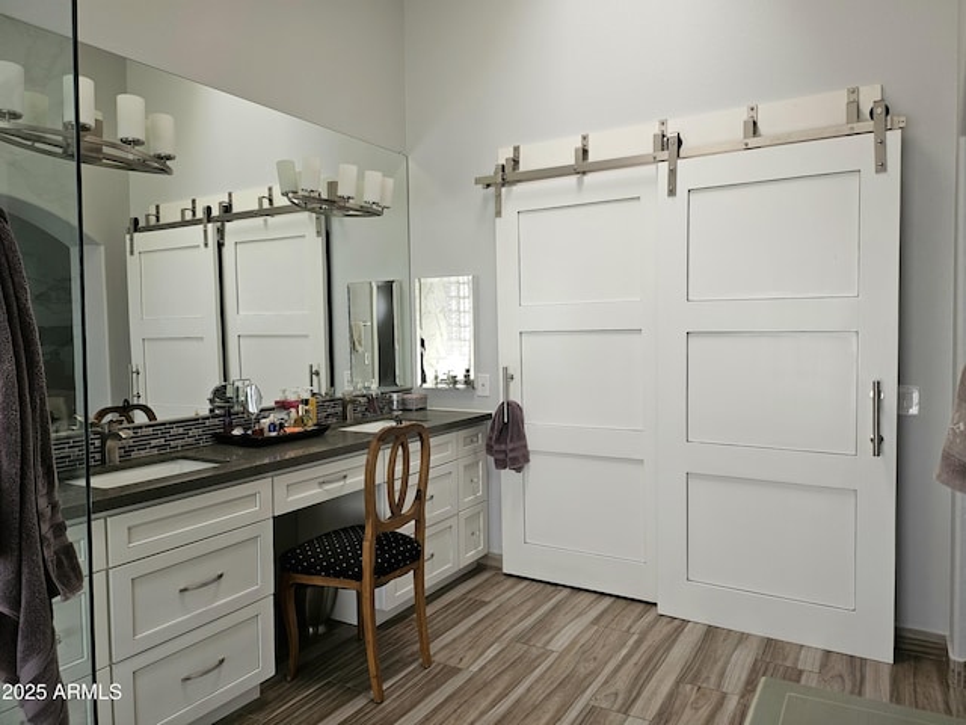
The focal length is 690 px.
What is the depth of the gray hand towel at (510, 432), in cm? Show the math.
Edges: (506, 400), (518, 473)
True size ≈ 37.0 cm
Size in the image = √((518 - 506)² + (473 - 400)²) = 74 px
Distance from the camera = focal length · true size / size in the image = 690 · 37.0 / 74 = 345.0 cm
